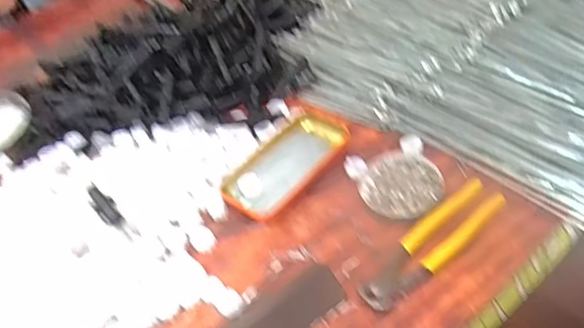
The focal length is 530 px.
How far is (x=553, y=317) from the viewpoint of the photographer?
44.48 inches

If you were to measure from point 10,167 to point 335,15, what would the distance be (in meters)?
0.444

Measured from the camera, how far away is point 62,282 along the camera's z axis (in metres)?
0.533

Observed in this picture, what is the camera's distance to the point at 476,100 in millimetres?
564

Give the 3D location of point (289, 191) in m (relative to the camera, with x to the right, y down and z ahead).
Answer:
(-0.002, 0.029, 0.557)

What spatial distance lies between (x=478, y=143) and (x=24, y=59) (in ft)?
2.324

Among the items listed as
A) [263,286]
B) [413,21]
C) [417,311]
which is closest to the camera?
[417,311]

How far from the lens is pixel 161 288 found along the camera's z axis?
0.514m

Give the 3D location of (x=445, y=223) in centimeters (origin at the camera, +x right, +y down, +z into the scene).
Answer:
(14.5, 5.6, 48.3)

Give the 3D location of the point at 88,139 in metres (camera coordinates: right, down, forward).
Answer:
(-0.244, -0.030, 0.672)

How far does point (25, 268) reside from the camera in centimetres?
55.2

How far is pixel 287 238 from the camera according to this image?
52.7 centimetres

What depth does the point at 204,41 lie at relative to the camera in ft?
2.240

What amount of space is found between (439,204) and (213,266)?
0.741 ft

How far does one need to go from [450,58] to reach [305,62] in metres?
0.188

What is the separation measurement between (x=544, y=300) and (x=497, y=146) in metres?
0.776

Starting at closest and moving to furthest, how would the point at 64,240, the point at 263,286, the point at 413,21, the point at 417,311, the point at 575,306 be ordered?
1. the point at 417,311
2. the point at 263,286
3. the point at 64,240
4. the point at 413,21
5. the point at 575,306

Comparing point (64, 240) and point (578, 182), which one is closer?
point (578, 182)

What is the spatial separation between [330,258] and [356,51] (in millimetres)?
287

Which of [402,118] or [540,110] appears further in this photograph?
[402,118]

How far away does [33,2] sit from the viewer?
4.002 ft

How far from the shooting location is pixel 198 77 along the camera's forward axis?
65.6 centimetres

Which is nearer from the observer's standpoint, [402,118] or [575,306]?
[402,118]
